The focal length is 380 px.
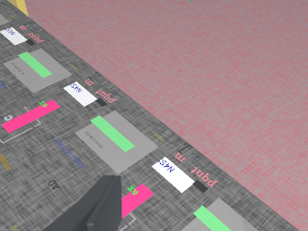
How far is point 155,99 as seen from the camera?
1.64 meters

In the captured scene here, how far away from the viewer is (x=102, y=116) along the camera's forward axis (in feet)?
1.83

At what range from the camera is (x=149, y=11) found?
216.9cm

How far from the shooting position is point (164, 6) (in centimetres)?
221.4

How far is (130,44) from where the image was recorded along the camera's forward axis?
193.8 centimetres

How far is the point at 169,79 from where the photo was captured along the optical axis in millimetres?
1742

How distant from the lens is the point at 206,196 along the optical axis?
458 mm

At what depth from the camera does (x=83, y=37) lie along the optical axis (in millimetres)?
1977
